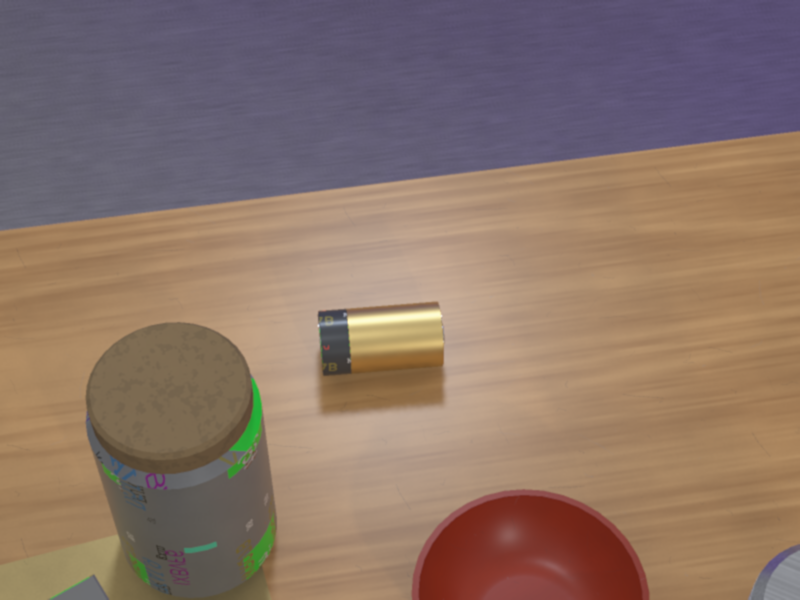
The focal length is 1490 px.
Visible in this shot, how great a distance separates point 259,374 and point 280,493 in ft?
0.231

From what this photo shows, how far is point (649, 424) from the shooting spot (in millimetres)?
739

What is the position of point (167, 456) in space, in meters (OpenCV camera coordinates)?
(-0.091, 0.061, 0.584)

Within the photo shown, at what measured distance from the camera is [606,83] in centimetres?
212.9

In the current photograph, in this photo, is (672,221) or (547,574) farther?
(672,221)

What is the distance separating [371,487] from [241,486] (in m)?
0.110

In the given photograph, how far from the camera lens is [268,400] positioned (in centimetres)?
74.7

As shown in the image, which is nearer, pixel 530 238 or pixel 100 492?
pixel 100 492

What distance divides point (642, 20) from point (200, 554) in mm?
1710

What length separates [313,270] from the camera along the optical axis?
0.797m

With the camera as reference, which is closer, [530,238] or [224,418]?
[224,418]

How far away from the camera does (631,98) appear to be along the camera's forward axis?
83.13 inches

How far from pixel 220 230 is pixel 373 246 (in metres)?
0.084

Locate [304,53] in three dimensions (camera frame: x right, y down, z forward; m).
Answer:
(-0.139, -0.358, 2.165)

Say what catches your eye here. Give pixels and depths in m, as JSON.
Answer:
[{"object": "jar", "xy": [183, 458], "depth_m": 0.586}]

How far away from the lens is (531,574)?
0.685m

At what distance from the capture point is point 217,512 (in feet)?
2.039

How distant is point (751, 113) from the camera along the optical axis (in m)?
2.094
